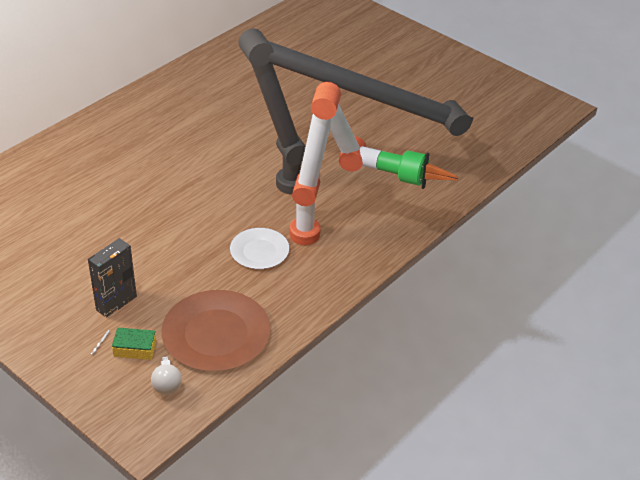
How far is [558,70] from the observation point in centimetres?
441.8

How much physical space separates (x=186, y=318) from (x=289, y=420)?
714 mm

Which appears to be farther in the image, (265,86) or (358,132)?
(358,132)

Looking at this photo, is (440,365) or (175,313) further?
(440,365)

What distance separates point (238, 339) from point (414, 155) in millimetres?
594

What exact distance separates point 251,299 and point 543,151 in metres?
1.000

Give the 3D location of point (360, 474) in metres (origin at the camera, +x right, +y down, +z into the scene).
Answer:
(0.112, 0.647, 2.936)

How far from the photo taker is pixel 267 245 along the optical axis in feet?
8.747

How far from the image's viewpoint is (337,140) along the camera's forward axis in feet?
8.208

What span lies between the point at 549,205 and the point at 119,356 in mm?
1929

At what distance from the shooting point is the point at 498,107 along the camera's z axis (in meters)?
3.133

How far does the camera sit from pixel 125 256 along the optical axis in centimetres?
241.8

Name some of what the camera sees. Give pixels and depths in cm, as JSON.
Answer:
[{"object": "sponge", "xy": [134, 343], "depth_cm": 237.1}, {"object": "box", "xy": [112, 277], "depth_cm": 241.7}]

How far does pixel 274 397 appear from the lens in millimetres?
3122

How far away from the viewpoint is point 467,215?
278.7 cm

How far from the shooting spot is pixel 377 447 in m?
3.003

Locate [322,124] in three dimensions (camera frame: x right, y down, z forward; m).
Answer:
(0.006, -0.263, 2.427)

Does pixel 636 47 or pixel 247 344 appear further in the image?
pixel 636 47
